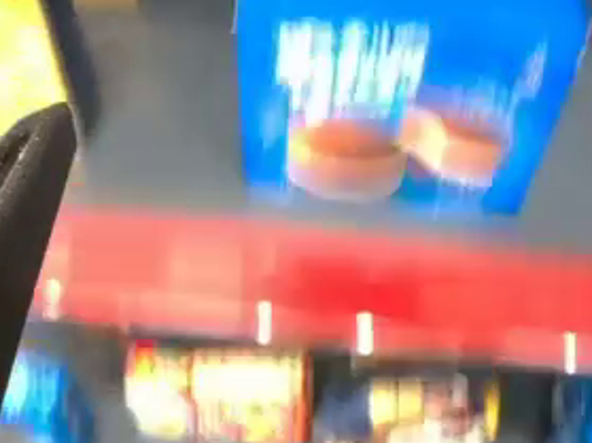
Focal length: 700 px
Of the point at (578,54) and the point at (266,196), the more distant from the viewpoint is the point at (266,196).
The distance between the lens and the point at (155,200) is 0.291 m.
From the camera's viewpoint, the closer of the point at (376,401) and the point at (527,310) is the point at (527,310).
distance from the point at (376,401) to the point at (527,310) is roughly 0.264 m
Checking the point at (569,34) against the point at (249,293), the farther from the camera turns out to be the point at (249,293).
